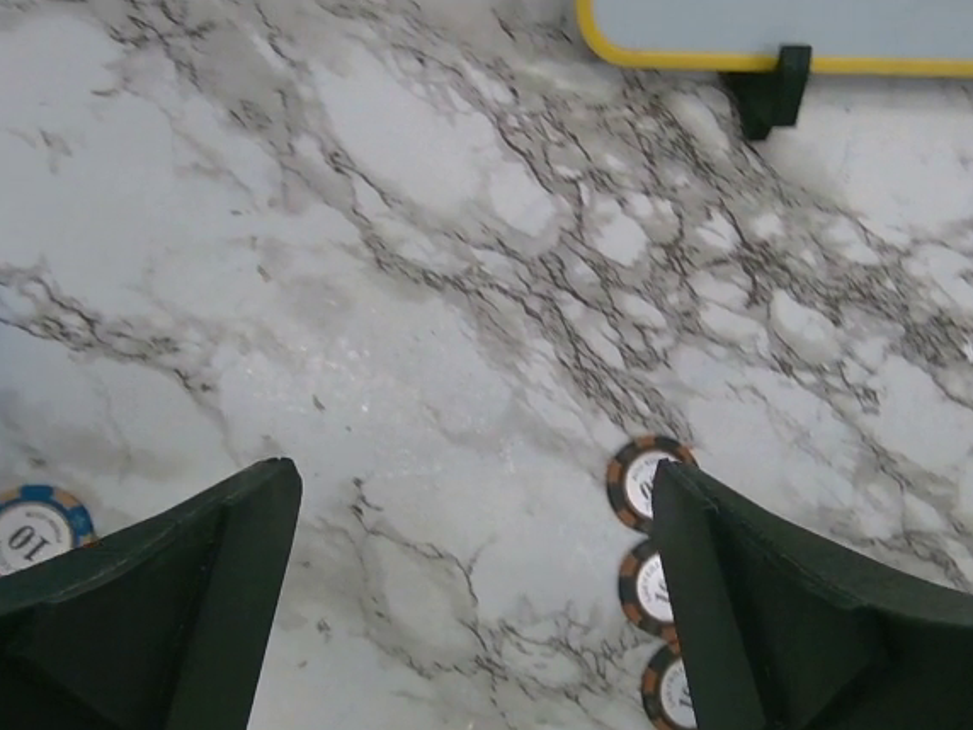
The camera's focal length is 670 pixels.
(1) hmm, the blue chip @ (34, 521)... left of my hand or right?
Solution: Left.
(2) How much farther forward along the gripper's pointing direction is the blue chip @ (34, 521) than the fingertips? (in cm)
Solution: 3.3 centimeters forward.
